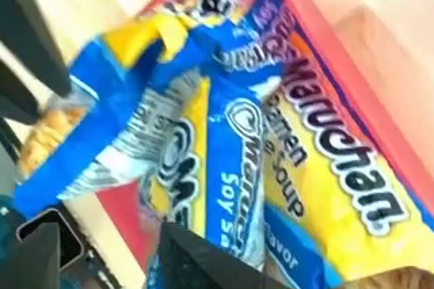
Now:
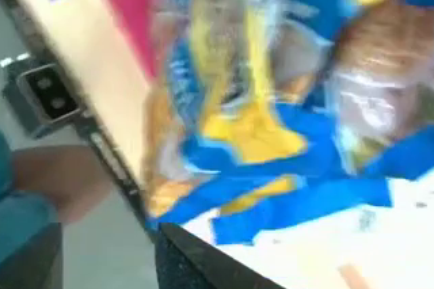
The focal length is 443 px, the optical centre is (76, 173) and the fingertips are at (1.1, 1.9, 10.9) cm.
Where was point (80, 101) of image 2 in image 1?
[82, 244]
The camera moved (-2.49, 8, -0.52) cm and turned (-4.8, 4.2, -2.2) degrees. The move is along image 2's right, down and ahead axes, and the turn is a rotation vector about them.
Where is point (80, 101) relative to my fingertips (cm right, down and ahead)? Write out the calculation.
Same point in image 1: (82, 244)
Lens distortion: small
With the camera's turn undone = (82, 244) rotated by (4.8, -4.2, 2.2) degrees = (48, 206)
Parallax in y = 206 - 101 = 105 px
Pixels from centre = 206 - 173 = 33 px
Depth = (focal length * move down - pixels from centre * move ahead) / parallax = (443 * 8 - 33 * (-0.52)) / 105 = (3544 - (-17.16)) / 105 = 3561.16 / 105 = 33.9 cm
Right of the camera = (x - centre x) * depth / focal length = (80 - 76) * 33.9 / 443 = 0.3 cm
Down from the camera = (y - centre y) * depth / focal length = (101 - 173) * 33.9 / 443 = -5.5 cm
Offset = (right, down, depth) - fingertips = (0.3, -5.5, 33.9) - (1.1, 1.9, 10.9) = (-0.8, -7.4, 23.0) cm
Between the fingers? no
